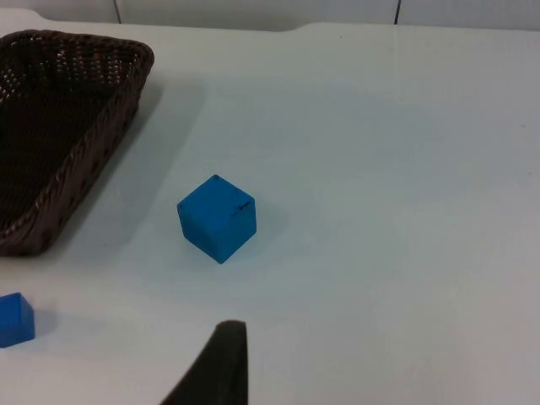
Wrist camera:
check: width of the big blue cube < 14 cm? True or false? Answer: True
